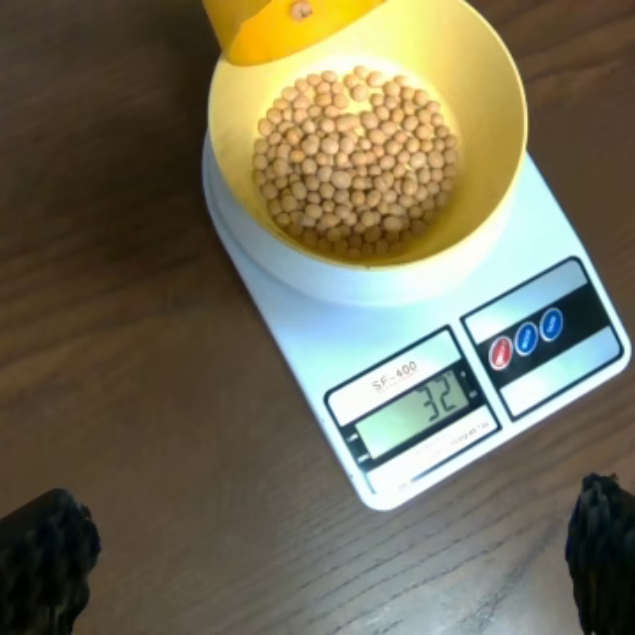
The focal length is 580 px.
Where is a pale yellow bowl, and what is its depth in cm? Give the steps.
Position in the image: (427, 41)
Edge pixels: (233, 191), (522, 89)
Apparent span = √((522 - 233)² + (191 - 89)²) = 306 px
Real span ≈ 11.9 cm
Depth = focal length × real span / apparent span = 580 × 11.9 / 306 = 22.6 cm
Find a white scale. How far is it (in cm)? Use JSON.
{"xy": [431, 376], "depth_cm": 26.4}
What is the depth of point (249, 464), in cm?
27.0
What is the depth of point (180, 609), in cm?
25.8
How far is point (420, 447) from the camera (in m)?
0.261
